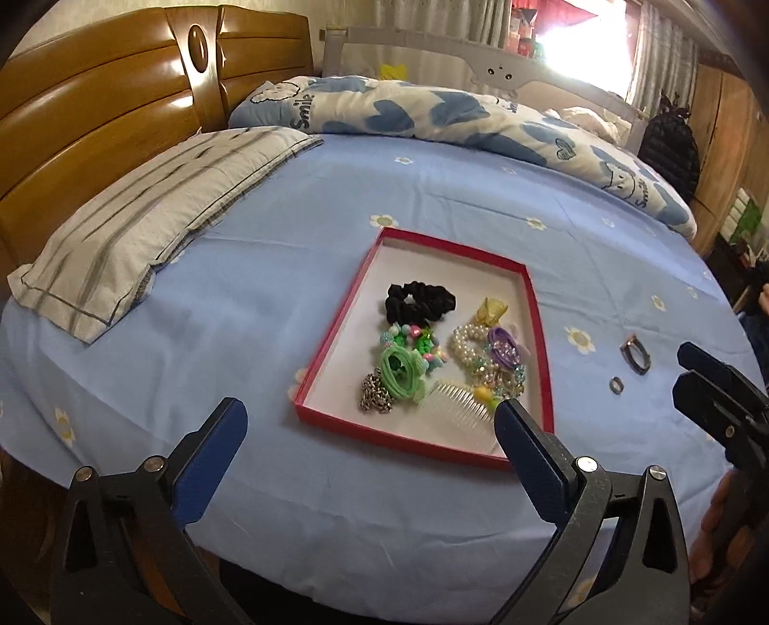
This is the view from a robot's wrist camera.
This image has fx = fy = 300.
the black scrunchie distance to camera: 29 cm
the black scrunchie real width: 7 cm
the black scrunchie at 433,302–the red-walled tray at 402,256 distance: 13 cm
